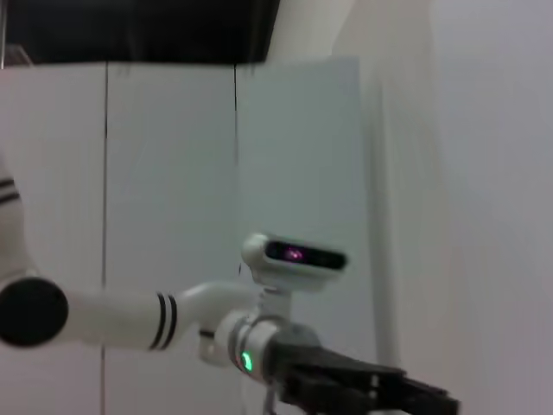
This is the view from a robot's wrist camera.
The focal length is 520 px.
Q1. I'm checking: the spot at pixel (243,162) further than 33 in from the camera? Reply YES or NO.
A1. YES

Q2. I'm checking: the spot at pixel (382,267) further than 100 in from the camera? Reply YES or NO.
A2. NO

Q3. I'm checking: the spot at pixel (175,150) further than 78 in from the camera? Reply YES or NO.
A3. NO

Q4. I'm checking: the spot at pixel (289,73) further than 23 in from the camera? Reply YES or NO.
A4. YES

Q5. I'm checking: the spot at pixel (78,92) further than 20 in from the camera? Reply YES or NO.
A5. YES

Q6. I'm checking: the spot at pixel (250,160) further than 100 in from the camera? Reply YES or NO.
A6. NO

